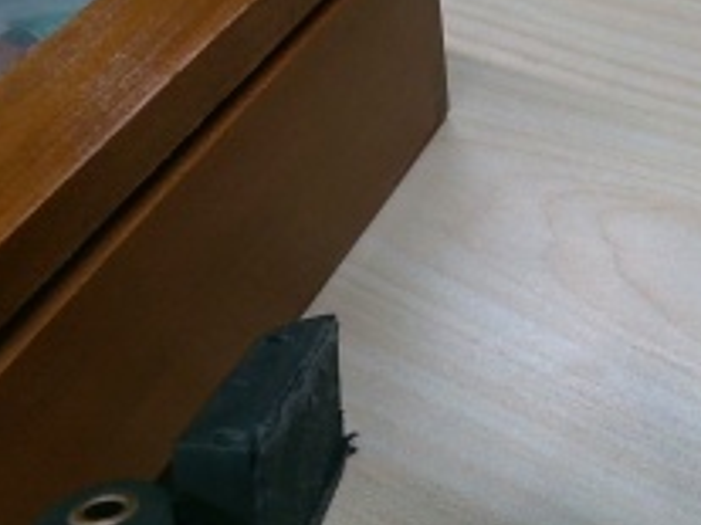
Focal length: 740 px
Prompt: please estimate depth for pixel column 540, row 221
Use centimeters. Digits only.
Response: 16.0

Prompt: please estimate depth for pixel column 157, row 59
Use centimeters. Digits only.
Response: 10.9

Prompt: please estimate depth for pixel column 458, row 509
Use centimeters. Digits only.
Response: 12.7

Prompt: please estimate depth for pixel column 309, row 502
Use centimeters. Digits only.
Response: 8.1

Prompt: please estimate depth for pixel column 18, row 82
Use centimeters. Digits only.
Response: 11.1

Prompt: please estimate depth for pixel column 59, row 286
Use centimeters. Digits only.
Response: 10.3

